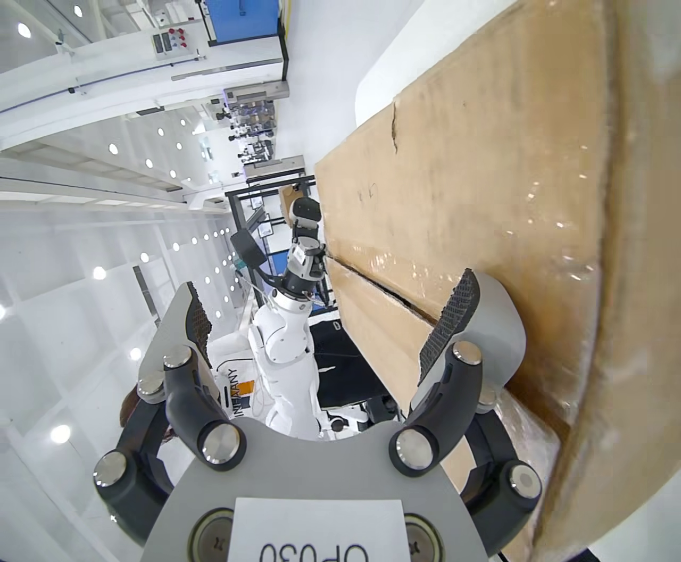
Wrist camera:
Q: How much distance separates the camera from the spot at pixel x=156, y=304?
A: 5.43 meters
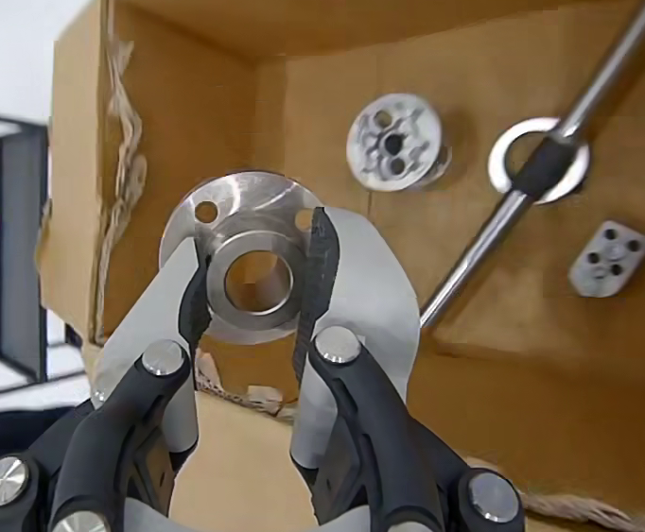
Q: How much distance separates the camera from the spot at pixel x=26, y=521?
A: 0.06 meters
